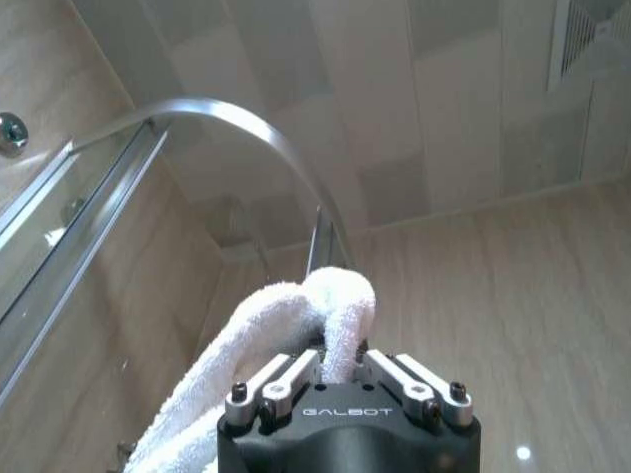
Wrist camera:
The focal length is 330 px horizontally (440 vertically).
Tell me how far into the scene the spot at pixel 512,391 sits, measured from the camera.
101.7 centimeters

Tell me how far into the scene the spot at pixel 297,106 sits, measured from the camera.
132.7 centimeters

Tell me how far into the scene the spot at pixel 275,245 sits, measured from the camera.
173.7 centimeters

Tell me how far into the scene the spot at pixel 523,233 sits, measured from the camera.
131.4 centimeters

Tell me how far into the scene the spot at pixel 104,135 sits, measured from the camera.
108.5 centimeters

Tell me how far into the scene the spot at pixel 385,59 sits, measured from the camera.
119.2 centimeters

